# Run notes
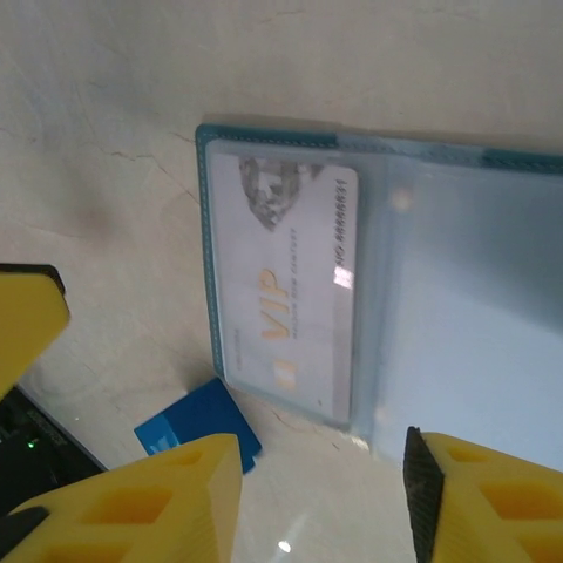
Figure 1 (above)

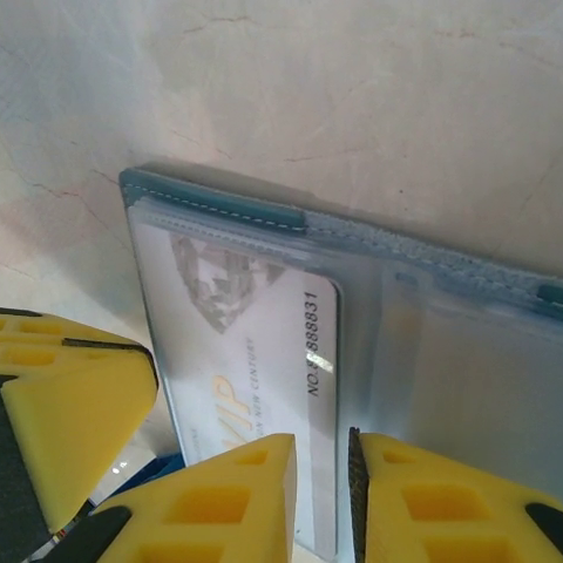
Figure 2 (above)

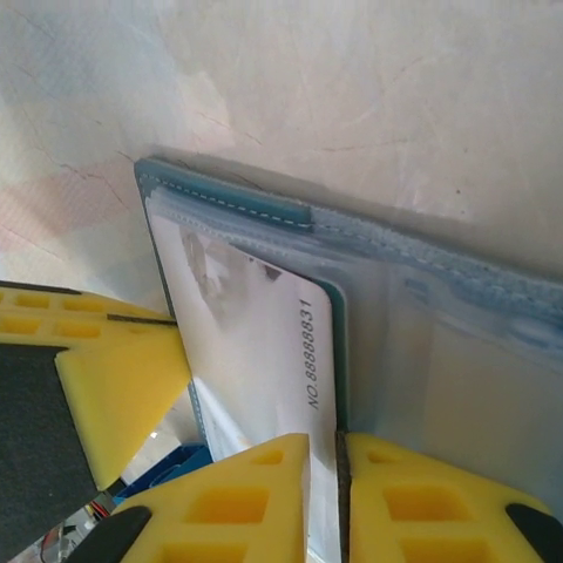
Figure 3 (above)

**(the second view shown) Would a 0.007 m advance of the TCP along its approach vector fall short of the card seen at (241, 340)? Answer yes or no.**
Yes.

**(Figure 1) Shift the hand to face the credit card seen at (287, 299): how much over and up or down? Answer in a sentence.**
Move the gripper 0.011 m to the left and 0.000 m up.

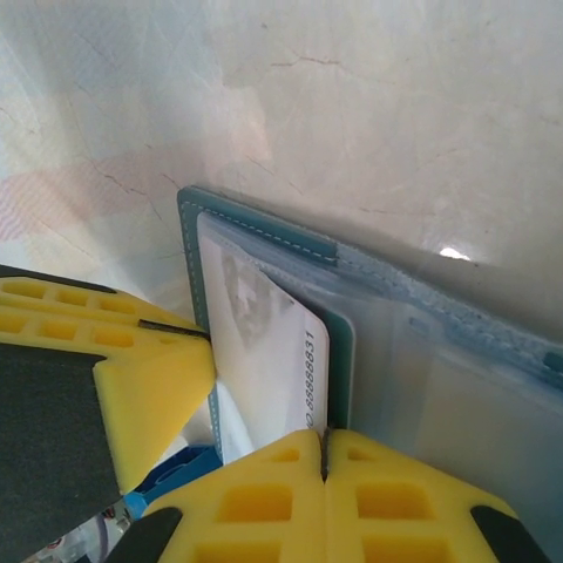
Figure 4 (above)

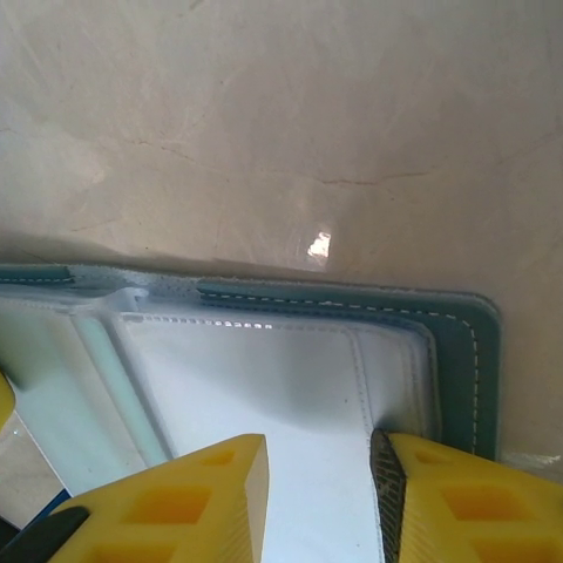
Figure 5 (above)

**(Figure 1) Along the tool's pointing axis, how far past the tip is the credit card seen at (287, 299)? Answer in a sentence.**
That'd be 0.067 m.

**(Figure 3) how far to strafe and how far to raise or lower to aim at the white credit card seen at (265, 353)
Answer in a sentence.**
Correction is 0.013 m to the left and 0.015 m up.

